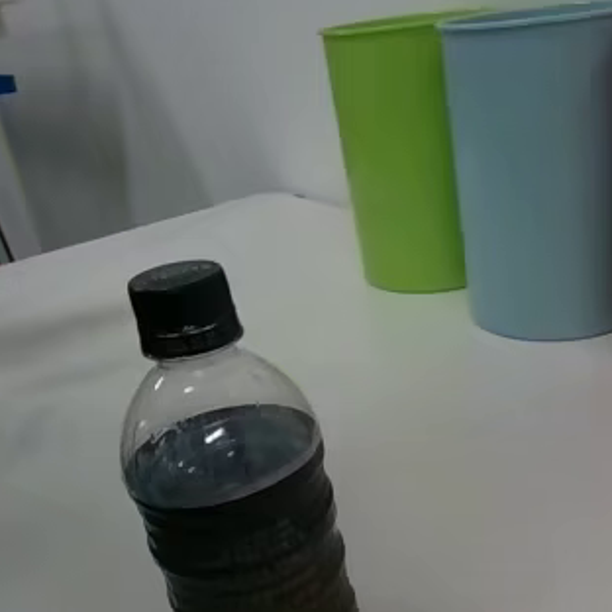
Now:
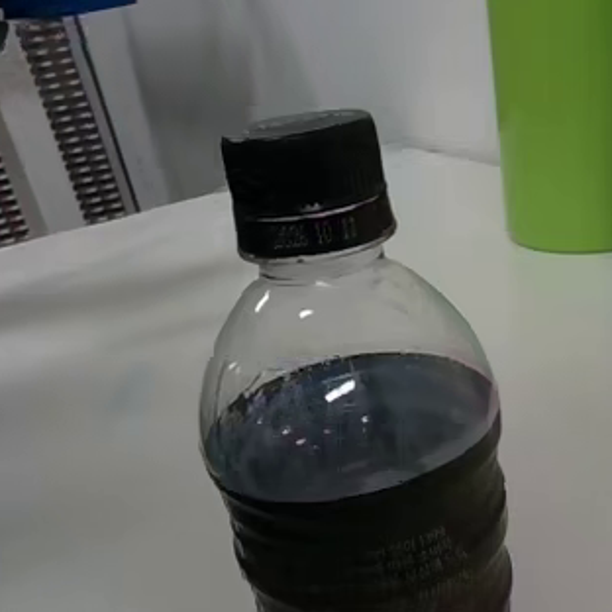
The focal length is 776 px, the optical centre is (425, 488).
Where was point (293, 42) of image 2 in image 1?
[160, 91]
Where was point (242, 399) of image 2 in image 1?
[149, 444]
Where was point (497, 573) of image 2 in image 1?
[331, 548]
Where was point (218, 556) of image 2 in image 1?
[129, 566]
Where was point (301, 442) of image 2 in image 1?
[190, 470]
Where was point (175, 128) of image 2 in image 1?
[43, 165]
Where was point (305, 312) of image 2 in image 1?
[188, 389]
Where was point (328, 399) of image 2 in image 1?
[206, 441]
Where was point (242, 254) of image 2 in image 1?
[144, 354]
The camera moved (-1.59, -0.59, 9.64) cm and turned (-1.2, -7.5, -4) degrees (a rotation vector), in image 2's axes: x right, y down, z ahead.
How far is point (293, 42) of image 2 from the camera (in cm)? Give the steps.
Match in image 1: (160, 91)
Lens distortion: too large to triangulate
Depth ≈ 128.6 cm
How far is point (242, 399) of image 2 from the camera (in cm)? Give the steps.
Match in image 1: (149, 444)
Lens distortion: small
With the camera's turn undone = (149, 444) rotated by (1.2, 7.5, 4) degrees = (263, 415)
Shift in x = 263 − 242 = 21 px
Pixels from centre = 263 − 425 = -162 px
Depth = (focal length × move right − pixels from centre × move ahead) / shift = (776 × (-1.59) − (-162) × 9.64) / 21 = (-1233.84 − (-1561.68)) / 21 = 327.84 / 21 = 15.6 cm
